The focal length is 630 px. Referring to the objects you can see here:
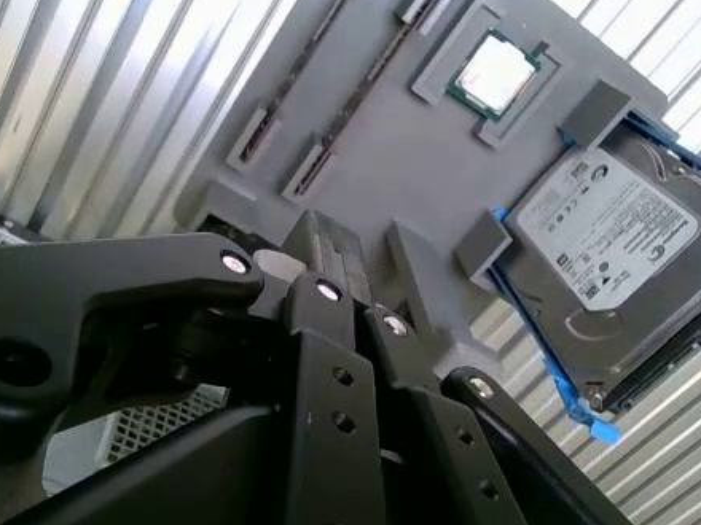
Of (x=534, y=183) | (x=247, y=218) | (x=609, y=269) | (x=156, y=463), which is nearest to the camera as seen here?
(x=156, y=463)

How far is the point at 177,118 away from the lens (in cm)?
34.8

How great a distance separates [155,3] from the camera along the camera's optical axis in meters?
0.318

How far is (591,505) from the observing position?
99 millimetres

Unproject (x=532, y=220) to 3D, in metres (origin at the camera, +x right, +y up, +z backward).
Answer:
(0.101, 0.024, -0.363)

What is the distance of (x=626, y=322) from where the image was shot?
278mm

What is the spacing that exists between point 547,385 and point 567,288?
179 millimetres

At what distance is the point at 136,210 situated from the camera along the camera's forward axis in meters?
0.372

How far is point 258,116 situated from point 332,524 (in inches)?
11.06

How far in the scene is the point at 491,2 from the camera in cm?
32.4

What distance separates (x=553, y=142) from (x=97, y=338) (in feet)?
1.091

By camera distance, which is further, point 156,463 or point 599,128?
point 599,128

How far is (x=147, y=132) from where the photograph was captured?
350 millimetres

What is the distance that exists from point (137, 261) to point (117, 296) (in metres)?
0.010

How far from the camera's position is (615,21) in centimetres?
35.0

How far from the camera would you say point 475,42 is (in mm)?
330

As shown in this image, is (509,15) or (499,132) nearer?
(509,15)

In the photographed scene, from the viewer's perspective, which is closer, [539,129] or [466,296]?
[539,129]

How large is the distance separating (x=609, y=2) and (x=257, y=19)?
18.6cm

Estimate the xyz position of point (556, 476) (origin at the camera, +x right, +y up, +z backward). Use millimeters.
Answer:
(33, -34, -103)

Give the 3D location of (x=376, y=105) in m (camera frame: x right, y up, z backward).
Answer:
(0.014, 0.086, -0.350)

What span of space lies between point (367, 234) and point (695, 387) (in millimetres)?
288

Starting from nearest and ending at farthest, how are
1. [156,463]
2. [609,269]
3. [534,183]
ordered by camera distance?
[156,463] → [609,269] → [534,183]
